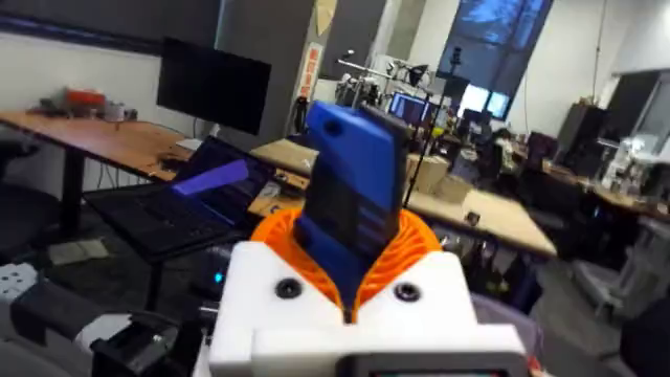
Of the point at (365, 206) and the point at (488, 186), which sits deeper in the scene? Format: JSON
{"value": "point at (488, 186)"}
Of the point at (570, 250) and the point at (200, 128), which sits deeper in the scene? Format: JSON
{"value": "point at (570, 250)"}
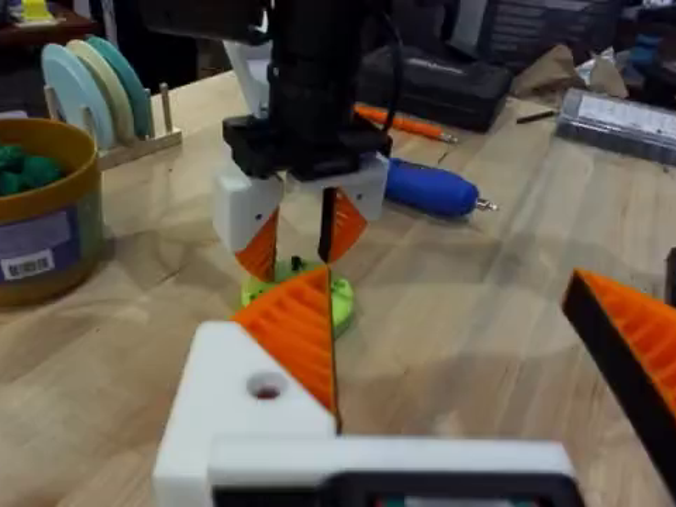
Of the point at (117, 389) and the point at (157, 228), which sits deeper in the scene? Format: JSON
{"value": "point at (157, 228)"}
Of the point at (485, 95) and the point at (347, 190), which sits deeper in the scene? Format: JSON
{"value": "point at (485, 95)"}
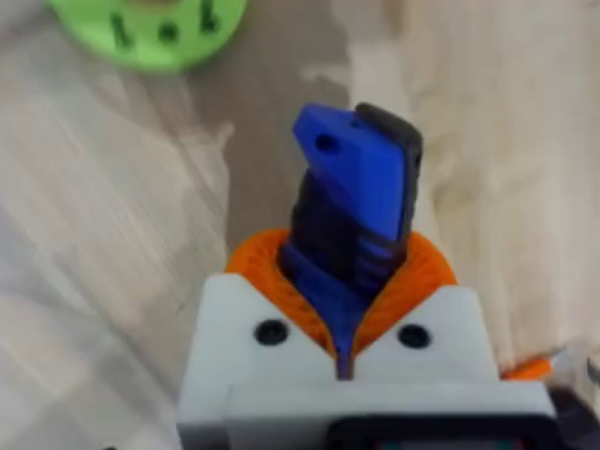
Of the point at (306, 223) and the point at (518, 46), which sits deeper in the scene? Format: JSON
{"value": "point at (518, 46)"}
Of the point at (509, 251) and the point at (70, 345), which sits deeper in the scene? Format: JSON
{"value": "point at (509, 251)"}
